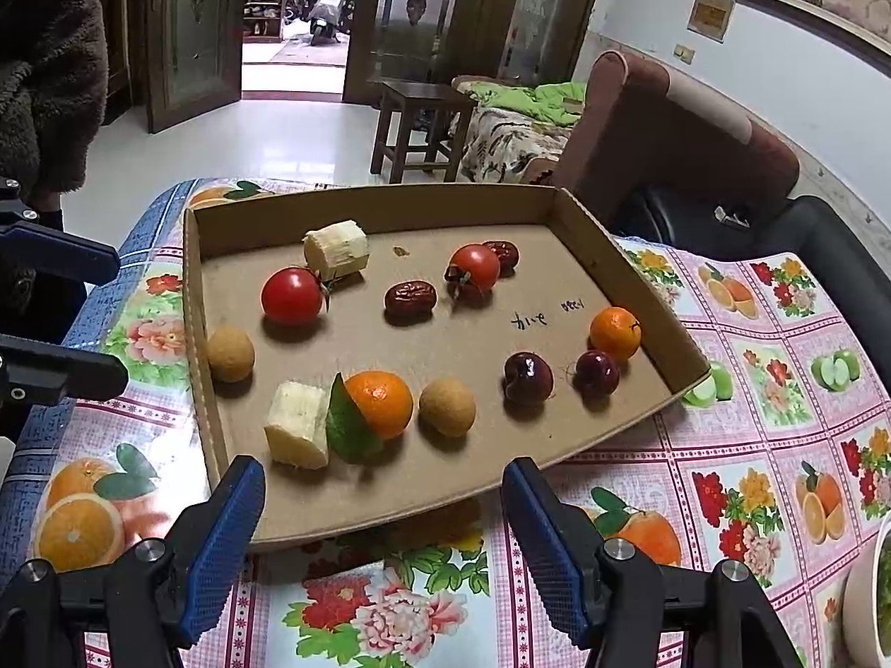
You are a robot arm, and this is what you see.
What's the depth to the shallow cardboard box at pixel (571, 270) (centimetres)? Its depth is about 31.9 cm.
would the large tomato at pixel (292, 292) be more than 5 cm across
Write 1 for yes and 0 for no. 0
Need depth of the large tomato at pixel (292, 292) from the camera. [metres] About 0.223 m.
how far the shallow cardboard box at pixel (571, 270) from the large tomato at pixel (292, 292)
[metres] 0.222 m
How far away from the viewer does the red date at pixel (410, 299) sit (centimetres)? About 24.7 cm from the camera.
